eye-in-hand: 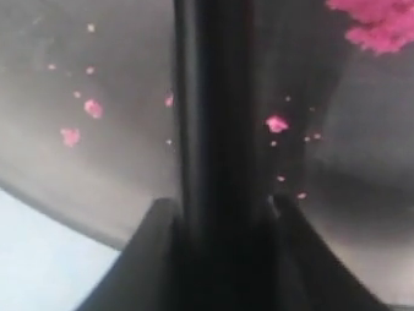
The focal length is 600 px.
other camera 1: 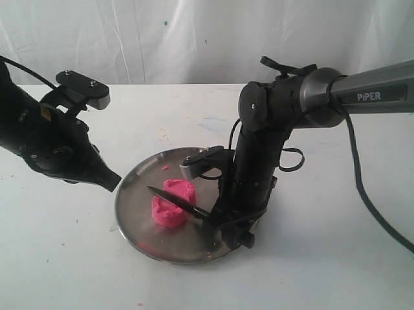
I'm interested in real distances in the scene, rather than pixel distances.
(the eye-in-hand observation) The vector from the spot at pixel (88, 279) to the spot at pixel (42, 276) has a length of 14 mm.
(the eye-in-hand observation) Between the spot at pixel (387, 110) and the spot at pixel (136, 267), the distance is 60 mm.
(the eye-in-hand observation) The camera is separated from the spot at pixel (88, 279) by 167 mm.
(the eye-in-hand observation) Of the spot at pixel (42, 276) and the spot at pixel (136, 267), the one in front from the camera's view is the spot at pixel (136, 267).
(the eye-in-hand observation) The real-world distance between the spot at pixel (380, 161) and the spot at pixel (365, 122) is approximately 9 mm.
